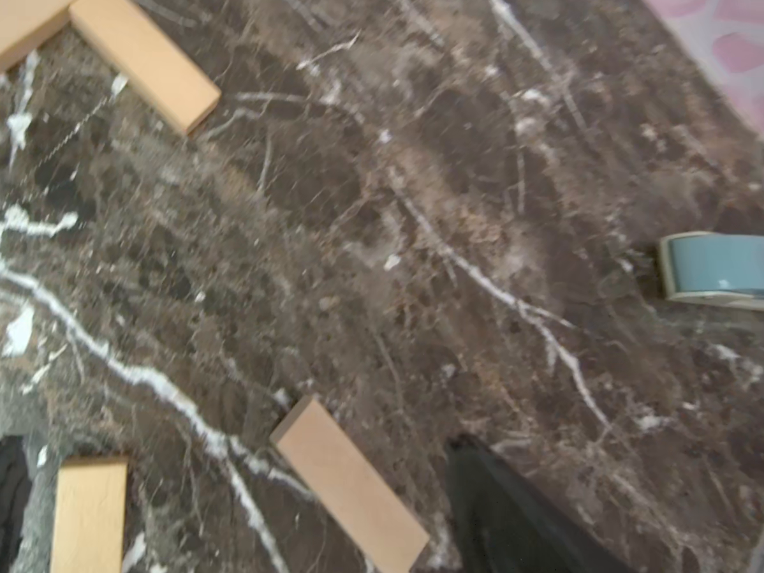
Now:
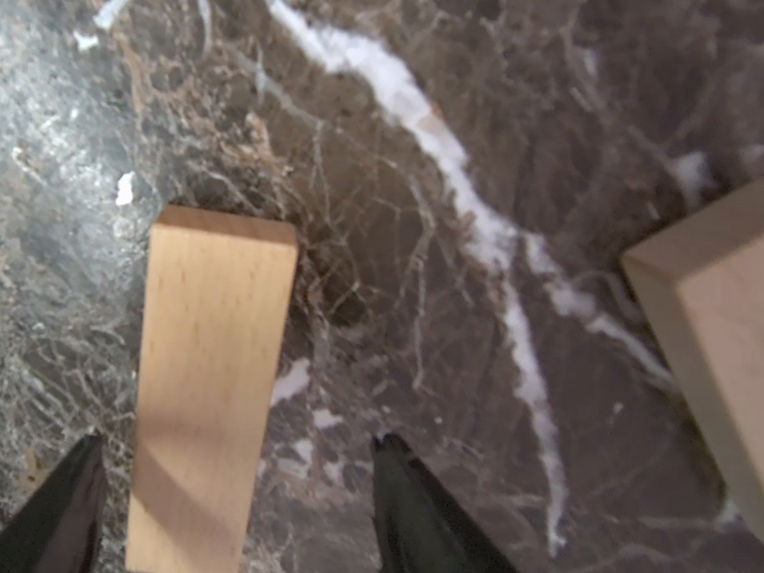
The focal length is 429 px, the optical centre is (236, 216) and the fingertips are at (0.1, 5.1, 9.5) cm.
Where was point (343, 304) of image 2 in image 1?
[156, 494]
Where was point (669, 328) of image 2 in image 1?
[291, 466]
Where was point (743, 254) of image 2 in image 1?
[293, 427]
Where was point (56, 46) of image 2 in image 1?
[12, 393]
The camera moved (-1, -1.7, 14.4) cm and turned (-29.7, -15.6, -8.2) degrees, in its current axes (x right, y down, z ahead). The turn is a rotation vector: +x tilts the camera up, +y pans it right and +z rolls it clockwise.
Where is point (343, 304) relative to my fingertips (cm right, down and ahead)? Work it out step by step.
Match in image 1: (156, 494)
Lens distortion: small
With the camera's turn undone = (156, 494) rotated by (29.7, 15.6, 8.2) degrees = (261, 234)
Disparity in x = 261 - 343 = -82 px
Pixels from centre = 261 - 236 = 25 px
Depth = (focal length · move right - pixels from centre · move ahead) / disparity = (429 · (-1) - 25 · 14.4) / (-82) = (-429 - 360) / (-82) = -789 / (-82) = 9.6 cm
Right of the camera ≈ 2.4 cm
Down from the camera ≈ 1.8 cm
From the fingertips = (right, down, depth) - fingertips = (2.4, 1.8, 9.6) - (0.1, 5.1, 9.5) = (2.3, -3.3, 0.1) cm
Between the fingers? no
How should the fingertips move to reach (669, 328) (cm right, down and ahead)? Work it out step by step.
Match in image 1: (291, 466)
Lens distortion: small
With the camera's turn undone = (291, 466) rotated by (29.7, 15.6, 8.2) degrees = (382, 239)
Disparity in x = 382 - 669 = -287 px
Pixels from centre = 382 - 236 = 146 px
Depth = (focal length · move right - pixels from centre · move ahead) / disparity = (429 · (-1) - 146 · 14.4) / (-287) = (-429 - 2102.4) / (-287) = -2531.4 / (-287) = 8.8 cm
Right of the camera ≈ 8.9 cm
Down from the camera ≈ 2.1 cm
From the fingertips = (right, down, depth) - fingertips = (8.9, 2.1, 8.8) - (0.1, 5.1, 9.5) = (8.8, -3.0, -0.7) cm
Between the fingers? no
